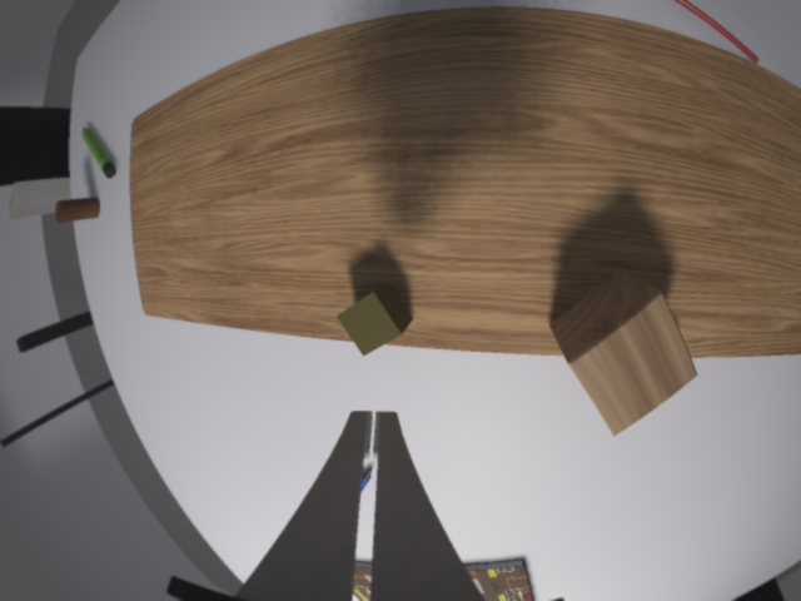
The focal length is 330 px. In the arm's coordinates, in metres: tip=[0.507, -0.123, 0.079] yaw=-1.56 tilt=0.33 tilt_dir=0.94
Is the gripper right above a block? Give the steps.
Block: at (376, 319)
Spot straight below the gripper: (415, 345)
Offset right in the image ~ -0.015 m
Offset up in the image ~ 0.023 m
Image right, in the arm's axes = (cos(yaw), sin(yaw)) = (cos(-1.56), sin(-1.56)) = (0.011, -1.000)
Image up, in the arm's axes = (-sin(yaw), cos(yaw)) = (1.000, 0.011)
Move = offset right * image right + offset up * image up = -0.015 * (0.011, -1.000) + 0.023 * (1.000, 0.011) = (0.023, 0.015) m
New position = tip + move = (0.507, -0.123) + (0.023, 0.015) = (0.530, -0.108) m
Distance to move = sqrt(0.023**2 + 0.015**2) = 0.027 m
Lined up (within 0.02 m)? 0.027 >= 0.02, so no
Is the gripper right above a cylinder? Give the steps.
Cylinder: at (78, 209)
Spot straight below the gripper: (415, 345)
Offset right in the image ~ -0.372 m
Offset up in the image ~ 0.114 m
Image right, in the arm's axes = (cos(yaw), sin(yaw)) = (cos(-1.56), sin(-1.56)) = (0.011, -1.000)
Image up, in the arm's axes = (-sin(yaw), cos(yaw)) = (1.000, 0.011)
Move = offset right * image right + offset up * image up = -0.372 * (0.011, -1.000) + 0.114 * (1.000, 0.011) = (0.110, 0.373) m
New position = tip + move = (0.507, -0.123) + (0.110, 0.373) = (0.617, 0.250) m
Distance to move = sqrt(0.110**2 + 0.373**2) = 0.389 m
Lined up (within 0.02 m)? 0.389 >= 0.02, so no
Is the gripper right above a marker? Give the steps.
Marker: at (99, 153)
Spot straight below the gripper: (415, 345)
Offset right in the image ~ -0.348 m
Offset up in the image ~ 0.174 m
Image right, in the arm's axes = (cos(yaw), sin(yaw)) = (cos(-1.56), sin(-1.56)) = (0.011, -1.000)
Image up, in the arm's axes = (-sin(yaw), cos(yaw)) = (1.000, 0.011)
Move = offset right * image right + offset up * image up = -0.348 * (0.011, -1.000) + 0.174 * (1.000, 0.011) = (0.170, 0.350) m
New position = tip + move = (0.507, -0.123) + (0.170, 0.350) = (0.677, 0.227) m
Distance to move = sqrt(0.170**2 + 0.350**2) = 0.389 m
Lined up (within 0.02 m)? 0.389 >= 0.02, so no
